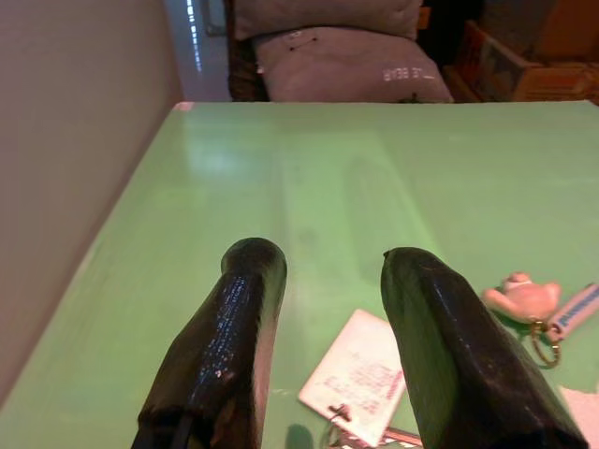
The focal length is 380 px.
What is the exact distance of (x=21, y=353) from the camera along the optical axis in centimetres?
25.1

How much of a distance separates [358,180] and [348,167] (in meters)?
0.027

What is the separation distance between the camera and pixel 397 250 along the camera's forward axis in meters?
0.100

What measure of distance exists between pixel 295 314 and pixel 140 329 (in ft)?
0.374

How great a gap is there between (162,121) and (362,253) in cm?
35.9

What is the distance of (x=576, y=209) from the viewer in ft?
1.298

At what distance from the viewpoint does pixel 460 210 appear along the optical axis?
390mm

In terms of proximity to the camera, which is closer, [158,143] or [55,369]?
[55,369]

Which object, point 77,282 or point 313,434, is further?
point 77,282

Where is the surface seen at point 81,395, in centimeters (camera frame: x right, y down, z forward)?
(-14.1, 10.8, 24.2)

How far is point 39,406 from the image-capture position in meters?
0.236

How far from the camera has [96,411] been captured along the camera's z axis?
0.773 feet

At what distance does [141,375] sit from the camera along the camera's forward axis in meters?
0.253

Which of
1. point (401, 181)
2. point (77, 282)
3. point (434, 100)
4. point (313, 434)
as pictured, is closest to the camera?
point (313, 434)

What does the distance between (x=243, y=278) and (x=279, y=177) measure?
36.1cm

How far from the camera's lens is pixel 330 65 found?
82.9 cm

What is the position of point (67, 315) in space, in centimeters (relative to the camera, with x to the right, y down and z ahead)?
(-17.7, 6.8, 28.6)

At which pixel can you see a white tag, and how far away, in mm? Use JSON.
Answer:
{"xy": [360, 375], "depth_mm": 249}
